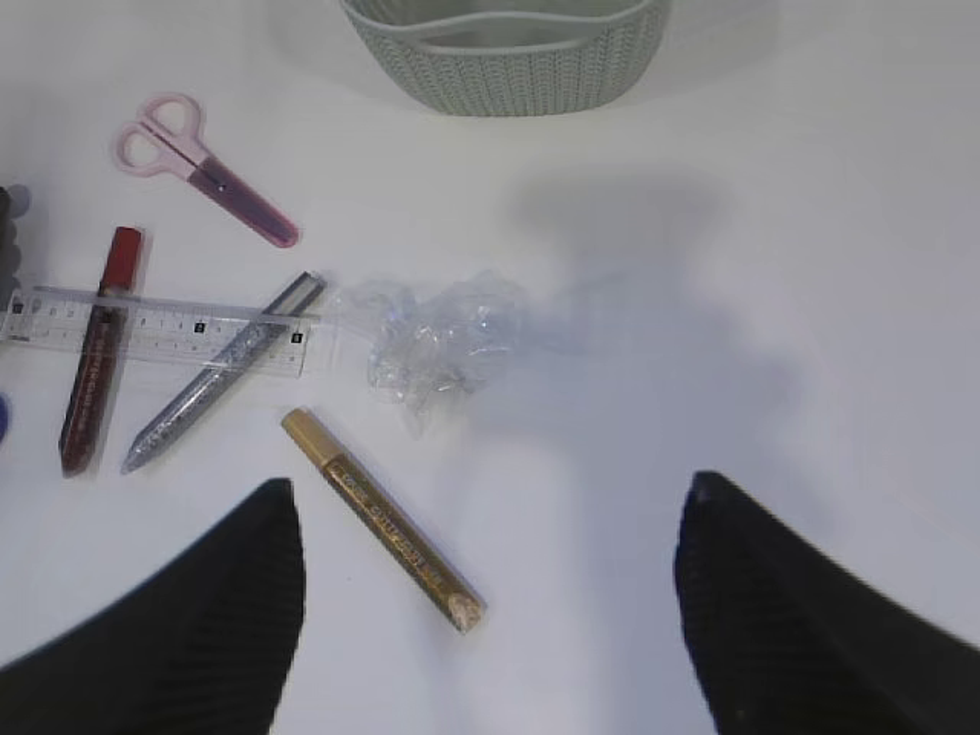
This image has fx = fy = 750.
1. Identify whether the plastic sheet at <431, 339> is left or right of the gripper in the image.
left
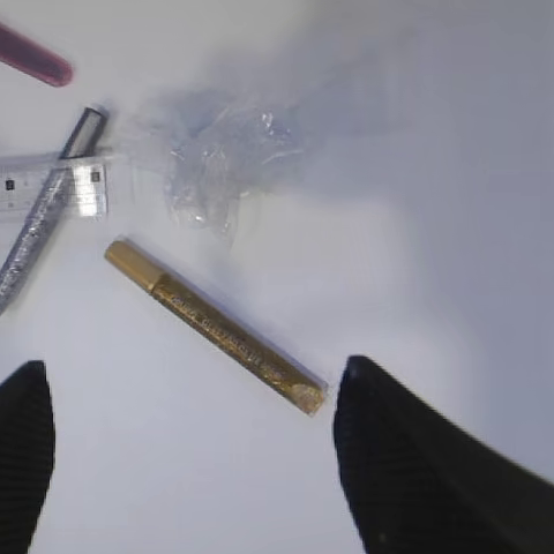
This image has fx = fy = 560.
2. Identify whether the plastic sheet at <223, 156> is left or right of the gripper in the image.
right
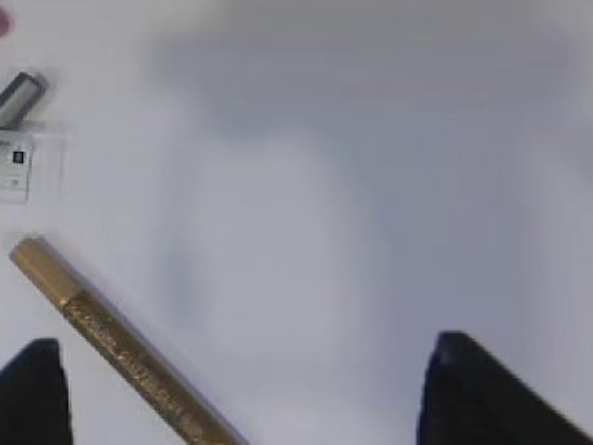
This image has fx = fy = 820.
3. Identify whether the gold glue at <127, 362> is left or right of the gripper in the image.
left
